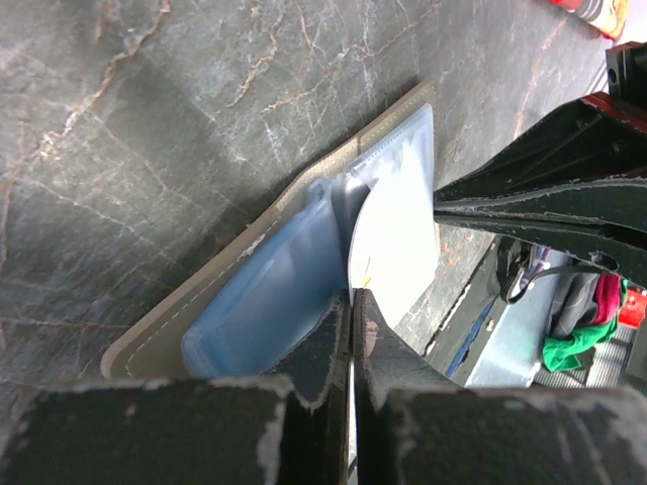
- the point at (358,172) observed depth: 154 millimetres
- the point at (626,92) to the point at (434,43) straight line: 80 millimetres
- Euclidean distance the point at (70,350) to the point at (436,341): 236 millimetres
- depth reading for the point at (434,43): 178 millimetres
